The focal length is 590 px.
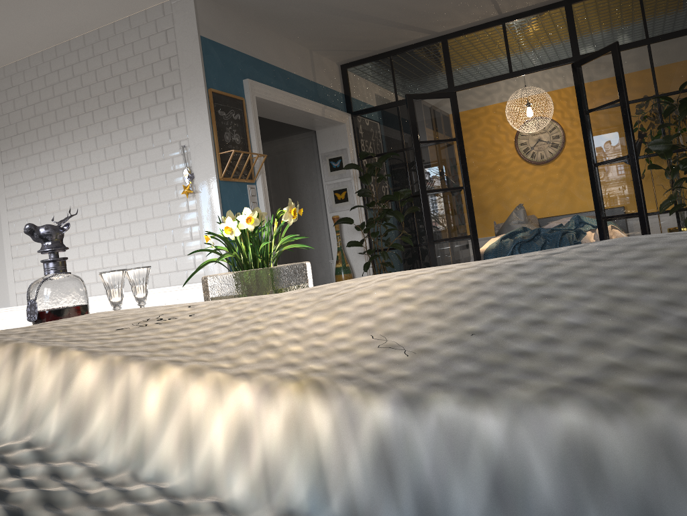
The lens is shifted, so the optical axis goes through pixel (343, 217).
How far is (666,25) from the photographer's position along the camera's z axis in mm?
5885

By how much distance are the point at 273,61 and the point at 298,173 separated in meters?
2.25

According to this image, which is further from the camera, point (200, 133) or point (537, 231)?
point (537, 231)

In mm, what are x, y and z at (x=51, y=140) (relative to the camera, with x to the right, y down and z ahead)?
(-2780, -730, 5660)

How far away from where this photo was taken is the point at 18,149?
5.87 metres

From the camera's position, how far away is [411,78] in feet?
23.1

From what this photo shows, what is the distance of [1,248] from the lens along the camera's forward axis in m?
6.04

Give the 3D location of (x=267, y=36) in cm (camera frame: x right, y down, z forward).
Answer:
(-76, -180, 592)

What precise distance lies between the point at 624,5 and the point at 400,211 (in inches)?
123

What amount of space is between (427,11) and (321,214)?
2.95 meters

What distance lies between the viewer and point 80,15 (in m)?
5.10

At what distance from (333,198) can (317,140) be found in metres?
0.76

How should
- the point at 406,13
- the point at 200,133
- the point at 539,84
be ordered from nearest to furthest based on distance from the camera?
the point at 200,133, the point at 406,13, the point at 539,84

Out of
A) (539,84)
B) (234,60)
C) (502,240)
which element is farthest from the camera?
(539,84)

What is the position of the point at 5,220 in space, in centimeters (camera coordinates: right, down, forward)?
(-340, 3, 597)

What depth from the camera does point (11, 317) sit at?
598cm

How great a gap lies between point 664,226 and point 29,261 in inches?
247

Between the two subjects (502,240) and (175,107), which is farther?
(502,240)

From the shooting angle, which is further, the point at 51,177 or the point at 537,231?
the point at 537,231

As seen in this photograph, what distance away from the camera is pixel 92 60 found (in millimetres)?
5418

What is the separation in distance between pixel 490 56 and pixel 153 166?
387 cm

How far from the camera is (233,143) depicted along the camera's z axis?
5.11 m

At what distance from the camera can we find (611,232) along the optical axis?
6026 millimetres
